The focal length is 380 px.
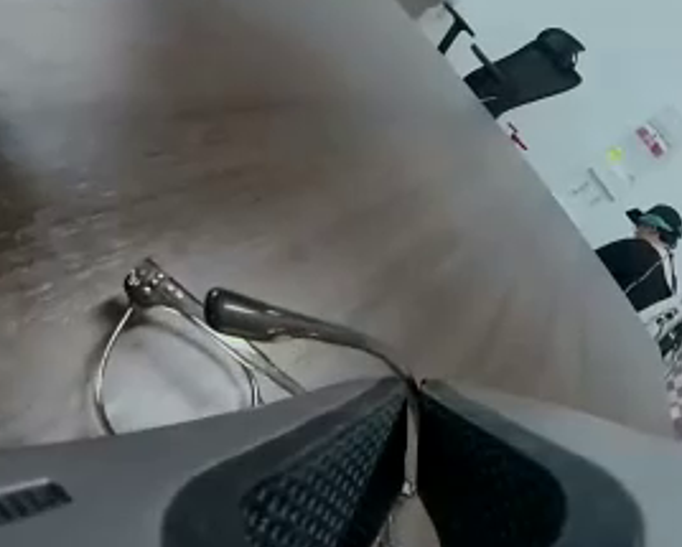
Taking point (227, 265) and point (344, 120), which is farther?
point (344, 120)

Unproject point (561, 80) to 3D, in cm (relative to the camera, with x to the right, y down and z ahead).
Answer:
(98.9, -86.5, 141.2)

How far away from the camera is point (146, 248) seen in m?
0.157

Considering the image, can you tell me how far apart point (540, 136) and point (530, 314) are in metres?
2.099

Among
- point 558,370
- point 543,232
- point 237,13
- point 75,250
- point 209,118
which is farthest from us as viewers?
point 543,232

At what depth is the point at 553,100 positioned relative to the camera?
186.1cm

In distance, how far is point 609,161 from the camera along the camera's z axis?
5.629 ft

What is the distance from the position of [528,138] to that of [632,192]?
71.2cm

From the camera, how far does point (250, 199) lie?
0.666 feet

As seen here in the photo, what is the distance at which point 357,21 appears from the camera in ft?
1.440

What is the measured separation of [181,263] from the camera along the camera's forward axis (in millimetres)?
164

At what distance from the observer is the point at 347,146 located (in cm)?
28.3

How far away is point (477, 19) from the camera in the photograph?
1.922 metres

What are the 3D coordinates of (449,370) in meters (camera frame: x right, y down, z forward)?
(0.065, 0.061, 0.233)

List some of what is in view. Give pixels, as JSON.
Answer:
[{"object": "glasses", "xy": [304, 332]}]

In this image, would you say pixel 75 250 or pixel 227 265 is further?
pixel 227 265

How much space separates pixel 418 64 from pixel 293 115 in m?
0.347

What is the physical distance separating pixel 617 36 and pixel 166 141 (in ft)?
7.933
